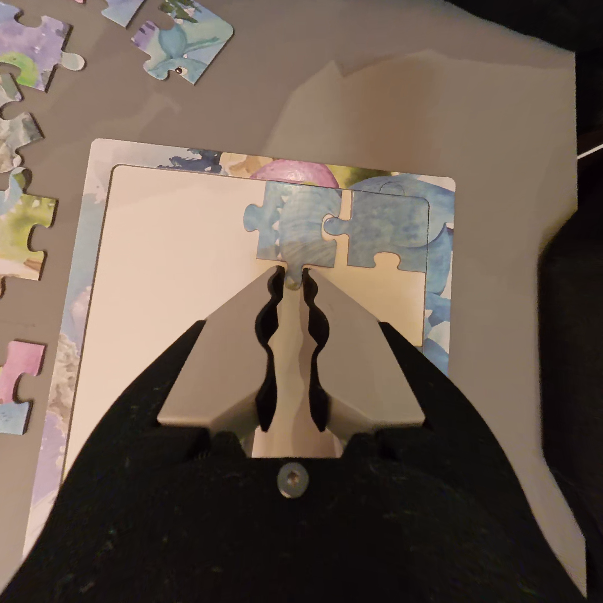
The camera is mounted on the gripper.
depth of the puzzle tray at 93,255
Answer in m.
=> 0.148
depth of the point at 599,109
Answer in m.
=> 0.185
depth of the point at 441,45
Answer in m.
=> 0.170
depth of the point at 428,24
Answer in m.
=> 0.171
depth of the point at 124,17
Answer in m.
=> 0.158
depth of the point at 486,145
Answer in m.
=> 0.167
